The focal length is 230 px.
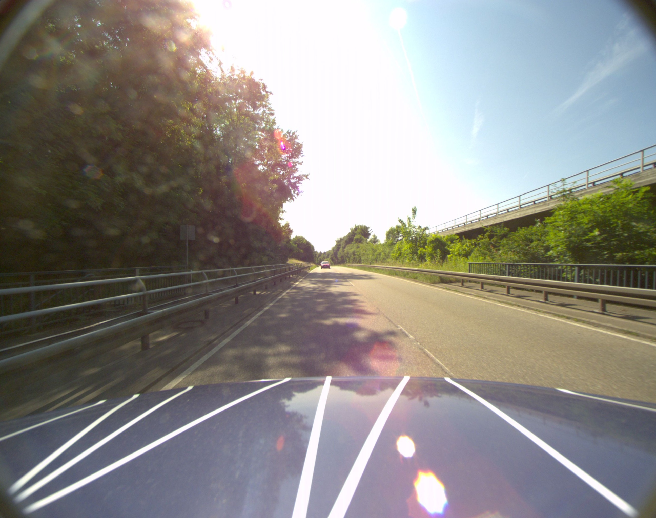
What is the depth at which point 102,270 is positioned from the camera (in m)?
10.9

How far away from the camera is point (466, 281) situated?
9.56 m

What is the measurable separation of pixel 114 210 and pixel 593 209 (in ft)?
53.1

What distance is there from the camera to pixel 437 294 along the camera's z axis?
944cm

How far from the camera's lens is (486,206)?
854 inches

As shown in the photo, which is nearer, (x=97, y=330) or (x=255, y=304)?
(x=97, y=330)

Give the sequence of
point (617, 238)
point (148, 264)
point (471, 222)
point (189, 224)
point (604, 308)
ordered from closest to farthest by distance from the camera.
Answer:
1. point (604, 308)
2. point (617, 238)
3. point (148, 264)
4. point (189, 224)
5. point (471, 222)

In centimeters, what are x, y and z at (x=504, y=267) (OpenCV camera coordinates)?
(767, 28, 1011)

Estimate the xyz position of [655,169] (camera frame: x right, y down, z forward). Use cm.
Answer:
(1452, -407, 1024)

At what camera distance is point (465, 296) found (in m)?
8.65

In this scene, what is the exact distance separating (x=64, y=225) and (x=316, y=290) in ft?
33.0

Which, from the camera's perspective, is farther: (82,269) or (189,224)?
(189,224)

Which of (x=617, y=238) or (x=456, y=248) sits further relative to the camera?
(x=456, y=248)

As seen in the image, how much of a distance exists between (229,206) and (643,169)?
76.2ft

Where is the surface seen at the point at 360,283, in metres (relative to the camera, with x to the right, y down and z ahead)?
(1.92, 1.38, 14.46)

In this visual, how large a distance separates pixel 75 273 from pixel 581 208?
1865 centimetres

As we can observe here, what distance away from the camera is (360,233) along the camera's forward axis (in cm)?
7332

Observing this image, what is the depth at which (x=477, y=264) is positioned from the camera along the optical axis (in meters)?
11.8

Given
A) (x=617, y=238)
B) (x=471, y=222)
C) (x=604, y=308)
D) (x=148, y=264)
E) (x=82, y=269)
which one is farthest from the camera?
(x=471, y=222)

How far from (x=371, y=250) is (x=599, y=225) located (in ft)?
107

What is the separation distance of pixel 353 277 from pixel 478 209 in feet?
48.7

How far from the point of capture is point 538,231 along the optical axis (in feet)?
32.9

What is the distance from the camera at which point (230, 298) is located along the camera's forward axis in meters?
6.54
